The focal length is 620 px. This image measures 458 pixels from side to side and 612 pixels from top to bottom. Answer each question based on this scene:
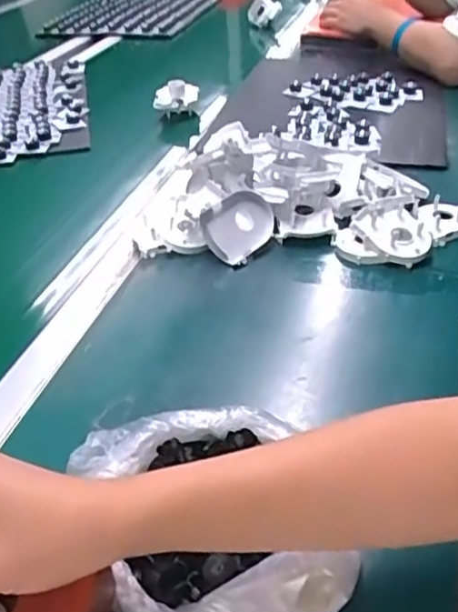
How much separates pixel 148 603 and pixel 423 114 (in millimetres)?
842

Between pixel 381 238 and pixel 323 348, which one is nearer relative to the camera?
pixel 323 348

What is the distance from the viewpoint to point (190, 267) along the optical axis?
684 millimetres

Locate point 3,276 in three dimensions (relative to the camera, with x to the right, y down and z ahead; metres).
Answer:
(-0.372, -0.048, 1.037)

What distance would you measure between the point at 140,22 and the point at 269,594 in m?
1.326

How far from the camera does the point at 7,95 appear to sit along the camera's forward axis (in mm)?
1053

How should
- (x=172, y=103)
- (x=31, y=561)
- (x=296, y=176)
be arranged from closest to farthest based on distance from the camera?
(x=31, y=561)
(x=296, y=176)
(x=172, y=103)

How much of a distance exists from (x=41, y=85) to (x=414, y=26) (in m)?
0.648

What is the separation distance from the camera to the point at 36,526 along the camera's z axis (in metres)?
0.295

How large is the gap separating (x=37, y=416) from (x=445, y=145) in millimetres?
720

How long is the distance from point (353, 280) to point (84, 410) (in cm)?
29.6

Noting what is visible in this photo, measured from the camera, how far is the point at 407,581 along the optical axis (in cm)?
38.1

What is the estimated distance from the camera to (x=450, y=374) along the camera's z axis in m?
0.531

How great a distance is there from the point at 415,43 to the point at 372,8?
6.51 inches

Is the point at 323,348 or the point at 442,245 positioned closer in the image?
the point at 323,348

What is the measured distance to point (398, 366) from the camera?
0.537 metres

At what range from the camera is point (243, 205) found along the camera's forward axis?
678mm

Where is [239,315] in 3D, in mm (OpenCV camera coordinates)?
(10, 9, 607)

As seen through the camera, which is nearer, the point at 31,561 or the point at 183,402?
the point at 31,561

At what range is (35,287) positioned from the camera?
107.7 cm

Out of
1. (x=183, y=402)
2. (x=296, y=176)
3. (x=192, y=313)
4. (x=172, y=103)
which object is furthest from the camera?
(x=172, y=103)

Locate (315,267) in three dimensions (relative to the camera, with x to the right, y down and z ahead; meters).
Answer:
(0.092, -0.040, 0.656)

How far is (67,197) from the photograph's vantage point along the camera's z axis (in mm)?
955
